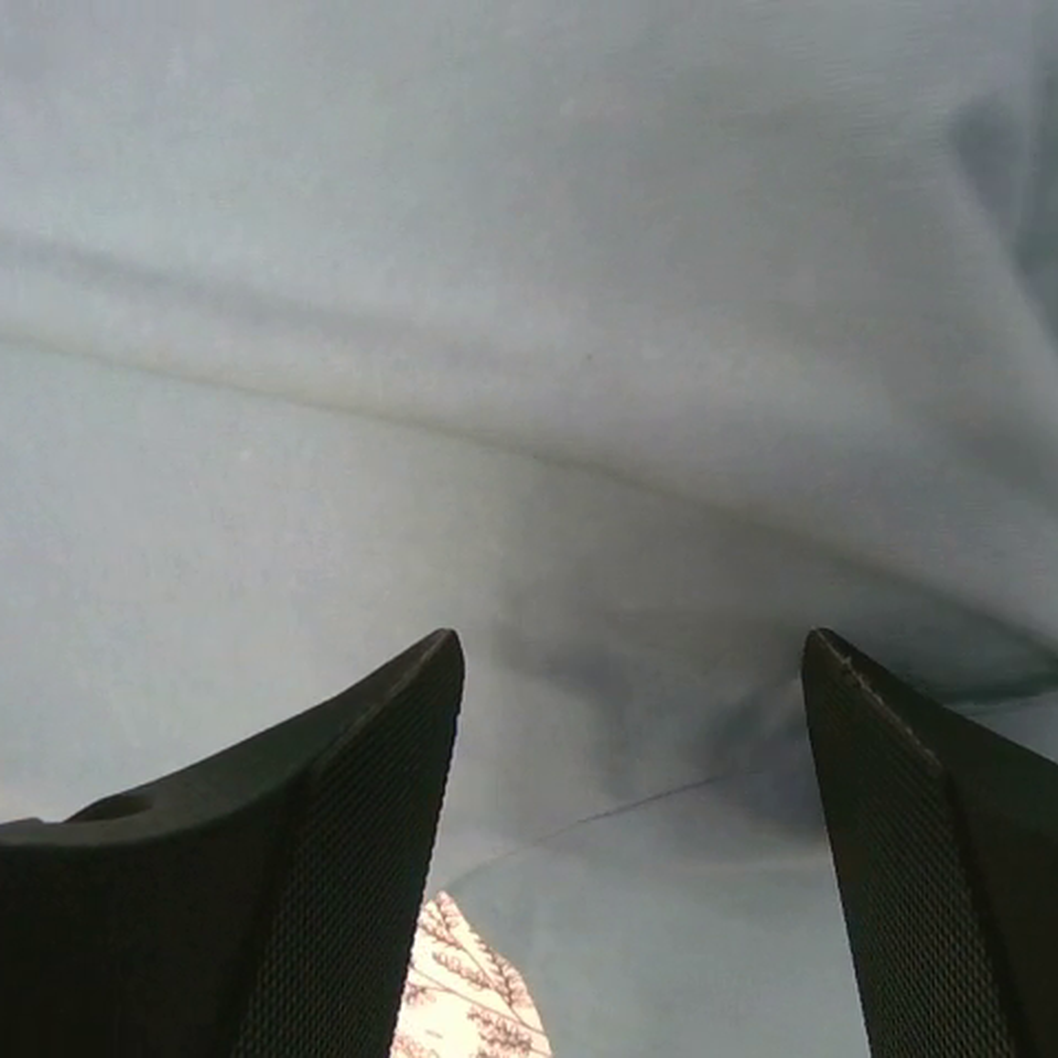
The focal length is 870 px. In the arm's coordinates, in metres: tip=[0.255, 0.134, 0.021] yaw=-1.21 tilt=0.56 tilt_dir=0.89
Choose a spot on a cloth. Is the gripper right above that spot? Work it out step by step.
Cloth: at (631, 342)
Spot straight below the gripper: (653, 618)
Gap right in the picture ≈ -0.004 m
Gap up in the picture ≈ 0.050 m
Picture right, in the arm's axes = (cos(yaw), sin(yaw)) = (cos(-1.21), sin(-1.21)) = (0.353, -0.936)
Picture up, in the arm's axes = (-sin(yaw), cos(yaw)) = (0.936, 0.353)
Move = gap right × picture right + gap up × picture up = -0.004 × (0.353, -0.936) + 0.050 × (0.936, 0.353) = (0.045, 0.021) m
Goal = tip + move = (0.255, 0.134) + (0.045, 0.021) = (0.300, 0.155) m
Length of the move = √(0.045² + 0.021²) = 0.050 m
Lined up (within 0.02 m)? 0.050 ≥ 0.02, so no
